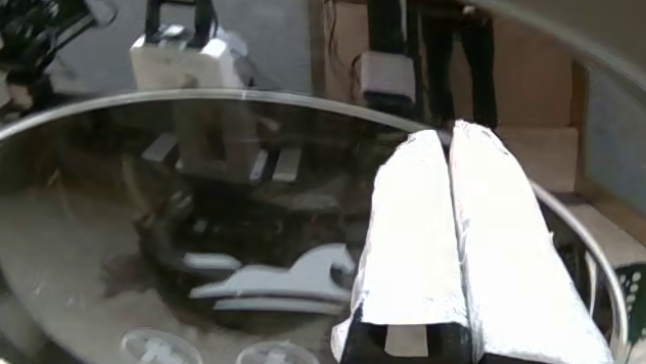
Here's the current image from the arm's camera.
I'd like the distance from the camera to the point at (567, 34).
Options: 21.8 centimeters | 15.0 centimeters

21.8 centimeters

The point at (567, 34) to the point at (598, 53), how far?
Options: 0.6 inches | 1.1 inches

0.6 inches

